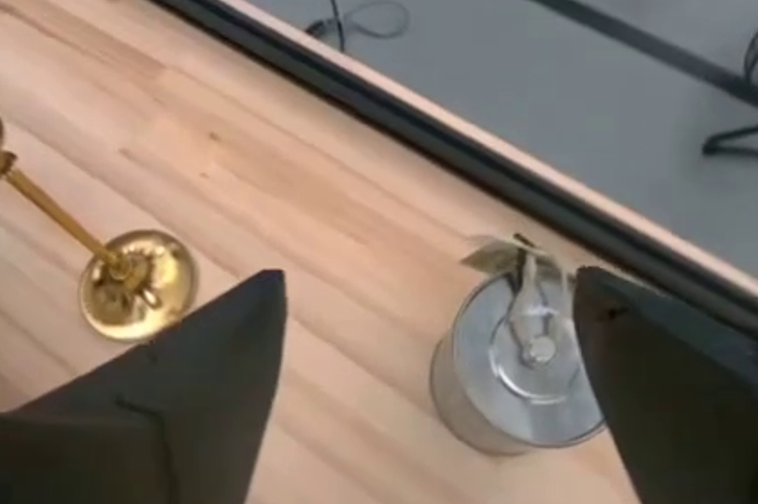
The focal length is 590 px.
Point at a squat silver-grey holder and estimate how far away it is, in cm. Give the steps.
Position in the image: (514, 396)
Edges: (480, 247), (527, 450)
Apparent span = sqrt((527 - 480)**2 + (450 - 247)**2) = 208 px
True span ~ 8.9 cm
Depth = focal length * true span / apparent span = 590 * 8.9 / 208 = 25.2 cm
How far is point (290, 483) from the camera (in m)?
0.303
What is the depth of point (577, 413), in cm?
24.3
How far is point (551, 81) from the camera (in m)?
1.453
